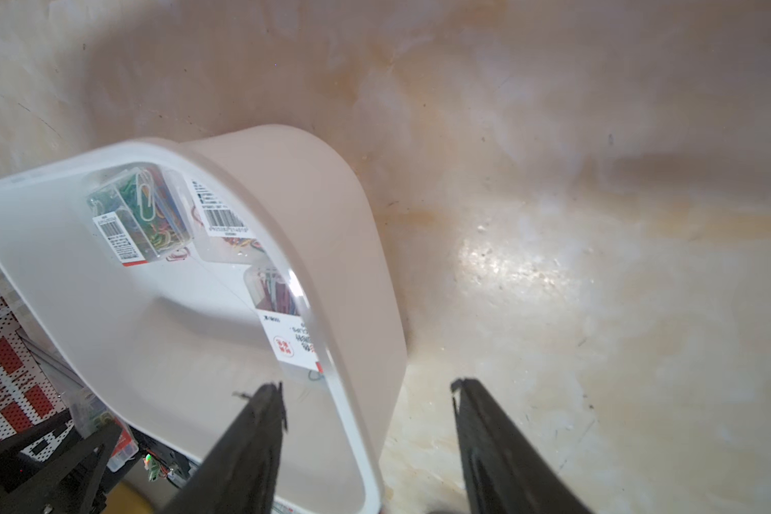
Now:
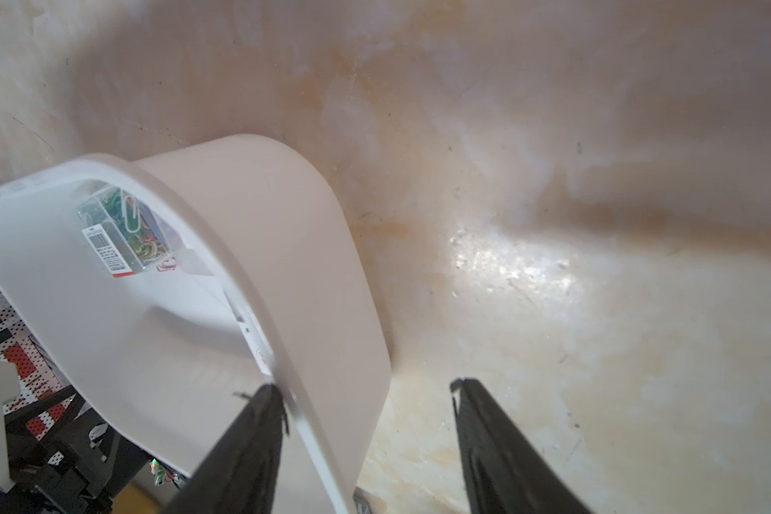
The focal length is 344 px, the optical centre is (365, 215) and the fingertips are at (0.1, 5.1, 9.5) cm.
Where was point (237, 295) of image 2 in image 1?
[292, 276]
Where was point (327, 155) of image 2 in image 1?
[357, 145]
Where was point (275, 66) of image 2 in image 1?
[310, 56]
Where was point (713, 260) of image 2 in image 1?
[731, 245]
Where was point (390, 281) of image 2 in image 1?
[413, 268]
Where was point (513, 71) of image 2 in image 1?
[551, 66]
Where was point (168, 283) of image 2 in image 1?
[176, 273]
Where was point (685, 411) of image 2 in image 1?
[697, 390]
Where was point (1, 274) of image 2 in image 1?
[10, 262]
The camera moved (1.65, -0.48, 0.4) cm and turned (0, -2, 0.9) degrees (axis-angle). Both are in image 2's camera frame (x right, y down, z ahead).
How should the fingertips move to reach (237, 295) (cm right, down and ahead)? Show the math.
Same point in image 1: (292, 276)
Lens distortion: small
With the camera's turn undone = (292, 276) rotated by (0, 2, -0.9) degrees = (305, 277)
Shift in x = 305 - 237 = 68 px
Pixels from centre = 305 - 365 = -60 px
Depth = (focal length · move right - pixels from centre · move ahead) / shift = (344 · 1.65 - (-60) · 0.4) / 68 = (567.6 - (-24)) / 68 = 591.6 / 68 = 8.7 cm
Right of the camera = (x - centre x) · depth / focal length = (237 - 365) · 8.7 / 344 = -3.2 cm
Down from the camera = (y - centre y) · depth / focal length = (295 - 215) · 8.7 / 344 = 2.0 cm
From the fingertips = (right, down, depth) - fingertips = (-3.2, 2.0, 8.7) - (0.1, 5.1, 9.5) = (-3.3, -3.1, -0.8) cm
Between the fingers? no
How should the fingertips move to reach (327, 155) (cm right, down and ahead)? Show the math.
Same point in image 1: (357, 145)
Lens distortion: small
With the camera's turn undone = (357, 145) rotated by (0, 2, -0.9) degrees = (368, 145)
Shift in x = 368 - 327 = 41 px
Pixels from centre = 368 - 365 = 3 px
Depth = (focal length · move right - pixels from centre · move ahead) / shift = (344 · 1.65 - 3 · 0.4) / 41 = (567.6 - 1.2) / 41 = 566.4 / 41 = 13.8 cm
Right of the camera ≈ -1.5 cm
Down from the camera ≈ -2.2 cm
From the fingertips = (right, down, depth) - fingertips = (-1.5, -2.2, 13.8) - (0.1, 5.1, 9.5) = (-1.6, -7.3, 4.3) cm
Between the fingers? no
